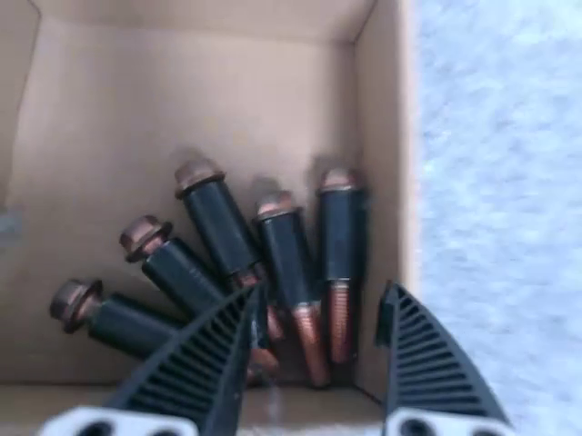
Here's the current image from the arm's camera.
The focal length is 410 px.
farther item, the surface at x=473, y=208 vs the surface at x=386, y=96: The surface at x=473, y=208
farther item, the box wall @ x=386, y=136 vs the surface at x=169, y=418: The box wall @ x=386, y=136
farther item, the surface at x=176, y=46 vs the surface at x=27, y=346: The surface at x=176, y=46
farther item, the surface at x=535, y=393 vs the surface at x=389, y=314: The surface at x=535, y=393
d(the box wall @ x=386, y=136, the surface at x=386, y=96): 1.6cm
